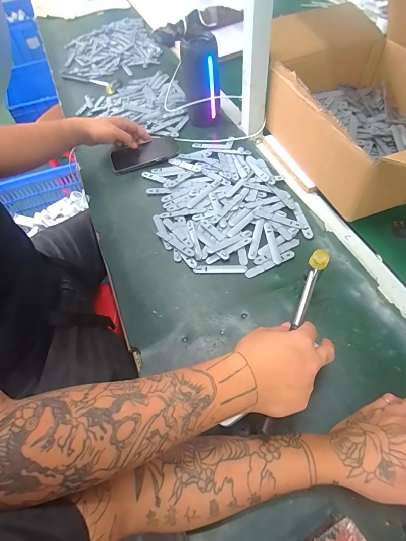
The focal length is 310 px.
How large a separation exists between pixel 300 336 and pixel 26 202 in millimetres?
1405

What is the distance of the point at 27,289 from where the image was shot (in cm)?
48.8

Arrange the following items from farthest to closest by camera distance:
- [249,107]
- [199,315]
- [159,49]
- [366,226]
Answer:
[159,49]
[249,107]
[366,226]
[199,315]

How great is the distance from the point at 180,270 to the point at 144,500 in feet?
1.108

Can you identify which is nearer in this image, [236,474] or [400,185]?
[236,474]

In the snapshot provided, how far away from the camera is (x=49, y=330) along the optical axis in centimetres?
51.9

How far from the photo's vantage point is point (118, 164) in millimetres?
722

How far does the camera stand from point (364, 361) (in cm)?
44.6

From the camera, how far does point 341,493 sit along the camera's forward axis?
1.176 feet

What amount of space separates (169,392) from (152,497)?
127mm

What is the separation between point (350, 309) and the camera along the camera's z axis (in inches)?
19.17

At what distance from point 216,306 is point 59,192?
4.029 ft

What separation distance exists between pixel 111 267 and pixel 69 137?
1.099 feet

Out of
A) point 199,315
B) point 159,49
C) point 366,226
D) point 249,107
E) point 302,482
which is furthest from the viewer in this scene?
point 159,49

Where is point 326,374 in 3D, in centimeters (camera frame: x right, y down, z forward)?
(17.8, 14.9, 44.1)

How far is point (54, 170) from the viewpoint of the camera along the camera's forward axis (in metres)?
1.336

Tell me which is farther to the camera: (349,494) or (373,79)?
(373,79)

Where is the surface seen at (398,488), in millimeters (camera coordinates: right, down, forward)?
(205, 230, 322)

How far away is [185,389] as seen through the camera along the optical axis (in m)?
0.287

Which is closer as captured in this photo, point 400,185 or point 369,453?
point 369,453

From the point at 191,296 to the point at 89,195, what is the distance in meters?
0.357

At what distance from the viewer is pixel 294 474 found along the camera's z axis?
33.2 centimetres

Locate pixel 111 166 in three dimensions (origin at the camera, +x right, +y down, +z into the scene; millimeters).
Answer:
(-214, -244, 718)
